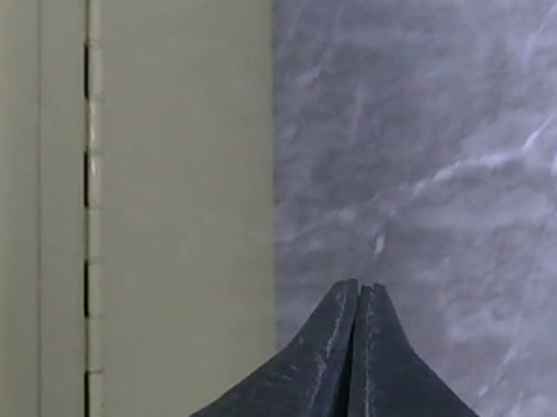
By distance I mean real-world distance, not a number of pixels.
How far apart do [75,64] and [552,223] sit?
221mm

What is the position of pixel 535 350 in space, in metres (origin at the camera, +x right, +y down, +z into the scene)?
(0.114, 0.063, 0.313)

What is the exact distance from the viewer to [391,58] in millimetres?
334

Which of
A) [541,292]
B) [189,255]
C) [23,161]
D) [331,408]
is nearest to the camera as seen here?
[331,408]

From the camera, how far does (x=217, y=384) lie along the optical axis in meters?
0.250

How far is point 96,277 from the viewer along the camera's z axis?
0.567 ft

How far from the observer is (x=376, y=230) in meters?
0.332

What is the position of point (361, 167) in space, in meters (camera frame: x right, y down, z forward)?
(0.038, -0.019, 0.335)

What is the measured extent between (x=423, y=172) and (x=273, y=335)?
0.329ft

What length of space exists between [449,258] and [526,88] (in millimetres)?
84

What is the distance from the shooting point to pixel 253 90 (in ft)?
1.025

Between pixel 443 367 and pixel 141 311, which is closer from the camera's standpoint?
pixel 141 311

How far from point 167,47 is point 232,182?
0.236 feet

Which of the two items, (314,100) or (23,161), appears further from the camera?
(314,100)

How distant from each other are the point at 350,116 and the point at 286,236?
62 mm

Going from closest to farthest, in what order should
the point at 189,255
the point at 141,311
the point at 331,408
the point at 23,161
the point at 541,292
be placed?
the point at 331,408
the point at 23,161
the point at 141,311
the point at 189,255
the point at 541,292

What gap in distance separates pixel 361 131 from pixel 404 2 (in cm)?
6.3

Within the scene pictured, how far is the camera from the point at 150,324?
19.8 centimetres

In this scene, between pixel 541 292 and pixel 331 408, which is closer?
pixel 331 408

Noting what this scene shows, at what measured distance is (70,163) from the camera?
0.558 feet

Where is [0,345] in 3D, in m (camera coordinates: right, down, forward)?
(-0.055, 0.027, 0.155)

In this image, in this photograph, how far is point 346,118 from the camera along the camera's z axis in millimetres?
337

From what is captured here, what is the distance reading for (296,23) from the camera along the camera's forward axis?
345 mm
